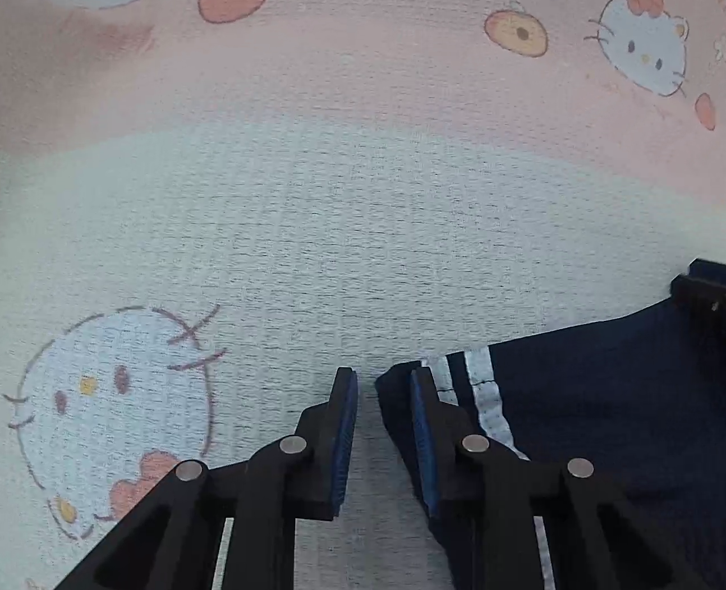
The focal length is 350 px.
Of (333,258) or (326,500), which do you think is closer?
(326,500)

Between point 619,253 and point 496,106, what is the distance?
13.6 centimetres

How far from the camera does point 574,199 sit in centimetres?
18.7

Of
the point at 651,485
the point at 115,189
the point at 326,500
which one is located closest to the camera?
the point at 326,500

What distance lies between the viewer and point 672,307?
0.15 meters

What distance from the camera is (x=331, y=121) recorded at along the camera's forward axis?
0.20 m

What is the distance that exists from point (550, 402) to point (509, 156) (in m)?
0.15

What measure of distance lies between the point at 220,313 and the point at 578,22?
44.3 cm

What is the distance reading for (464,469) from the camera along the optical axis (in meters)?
0.07

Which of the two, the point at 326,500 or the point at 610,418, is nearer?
the point at 326,500

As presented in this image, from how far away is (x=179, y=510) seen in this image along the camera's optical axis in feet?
0.19

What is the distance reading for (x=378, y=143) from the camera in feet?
0.64

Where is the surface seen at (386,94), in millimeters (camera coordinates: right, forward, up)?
(14, 211, 139)

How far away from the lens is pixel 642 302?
0.530 feet

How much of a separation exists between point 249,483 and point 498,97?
274 millimetres

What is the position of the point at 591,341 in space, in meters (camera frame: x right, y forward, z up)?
(0.115, 0.148, -0.024)

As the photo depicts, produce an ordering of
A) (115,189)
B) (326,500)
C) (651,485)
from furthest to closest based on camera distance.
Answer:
(115,189) → (651,485) → (326,500)

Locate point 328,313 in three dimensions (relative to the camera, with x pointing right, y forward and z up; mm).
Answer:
(-15, 155, -8)

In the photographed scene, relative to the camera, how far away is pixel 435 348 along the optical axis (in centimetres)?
14.9

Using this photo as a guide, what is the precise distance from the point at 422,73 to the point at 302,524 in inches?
11.38

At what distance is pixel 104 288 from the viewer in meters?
0.16

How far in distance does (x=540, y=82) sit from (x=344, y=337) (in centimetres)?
26.7

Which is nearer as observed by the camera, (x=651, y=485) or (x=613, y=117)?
(x=651, y=485)
